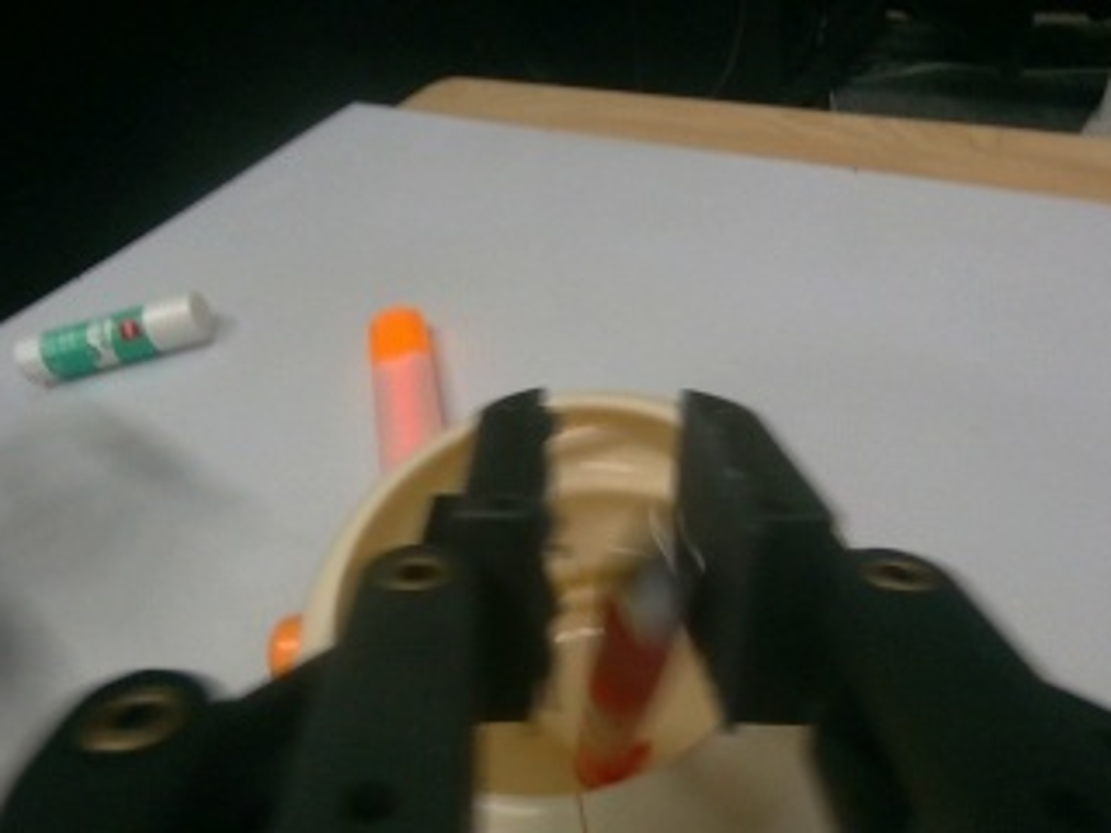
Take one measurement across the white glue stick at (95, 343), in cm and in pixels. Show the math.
Physical span ≈ 10.2 cm
Edge pixels: (17, 365), (208, 314)
Apparent span = √((208 - 17)² + (365 - 314)²) = 198 px
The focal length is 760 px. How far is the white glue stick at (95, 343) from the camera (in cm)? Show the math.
Distance from the camera = focal length · physical span / apparent span = 760 · 10.2 / 198 = 39.2 cm
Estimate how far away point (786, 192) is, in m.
0.376
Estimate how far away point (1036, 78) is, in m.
1.610
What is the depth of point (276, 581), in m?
0.270
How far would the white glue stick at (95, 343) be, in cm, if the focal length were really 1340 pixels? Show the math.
Distance from the camera = focal length · physical span / apparent span = 1340 · 10.2 / 198 = 69.0 cm
